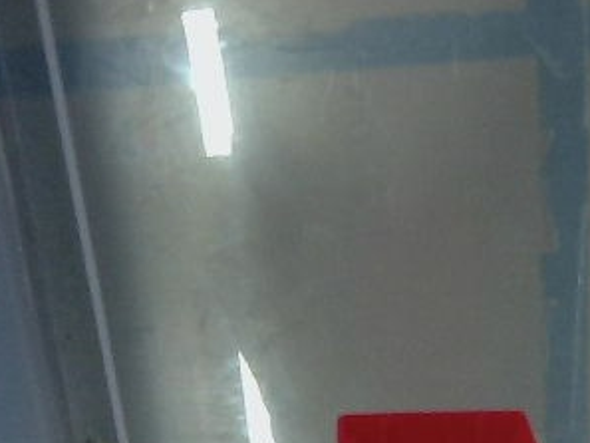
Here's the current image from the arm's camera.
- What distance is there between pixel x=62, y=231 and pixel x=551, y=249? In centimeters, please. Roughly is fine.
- 10 cm
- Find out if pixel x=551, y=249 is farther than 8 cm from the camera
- yes
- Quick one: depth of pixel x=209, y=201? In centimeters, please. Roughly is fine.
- 19 cm
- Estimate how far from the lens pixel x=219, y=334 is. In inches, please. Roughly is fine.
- 8 in
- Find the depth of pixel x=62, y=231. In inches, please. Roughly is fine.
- 8 in
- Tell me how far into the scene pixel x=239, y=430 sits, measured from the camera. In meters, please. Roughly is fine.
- 0.21 m
